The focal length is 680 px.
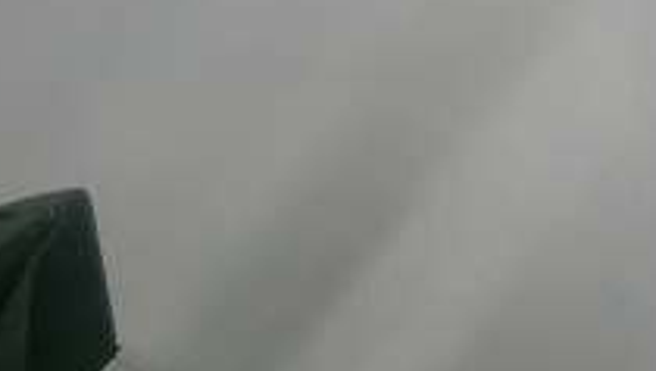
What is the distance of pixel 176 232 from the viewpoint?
7.04 inches

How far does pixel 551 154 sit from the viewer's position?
18.4 cm

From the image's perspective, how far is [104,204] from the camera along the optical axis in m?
0.177

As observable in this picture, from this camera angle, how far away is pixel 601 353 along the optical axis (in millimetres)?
189

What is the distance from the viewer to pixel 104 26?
0.574 ft

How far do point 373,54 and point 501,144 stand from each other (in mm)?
42

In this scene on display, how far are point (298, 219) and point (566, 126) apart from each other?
7.8cm

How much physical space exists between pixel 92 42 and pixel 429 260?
3.95 inches

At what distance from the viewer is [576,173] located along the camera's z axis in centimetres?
18.5

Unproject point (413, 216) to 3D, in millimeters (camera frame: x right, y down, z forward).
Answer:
(24, 9, 183)

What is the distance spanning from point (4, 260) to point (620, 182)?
0.162 m

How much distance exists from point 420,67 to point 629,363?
10.7cm

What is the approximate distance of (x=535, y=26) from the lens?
182mm

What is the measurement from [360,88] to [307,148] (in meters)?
0.021

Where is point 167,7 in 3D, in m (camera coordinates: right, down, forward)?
(-0.038, -0.043, 0.176)

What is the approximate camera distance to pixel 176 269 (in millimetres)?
179

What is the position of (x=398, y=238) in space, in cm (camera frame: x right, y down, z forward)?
(1.9, 1.5, 18.3)

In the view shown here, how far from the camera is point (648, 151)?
18.6 centimetres
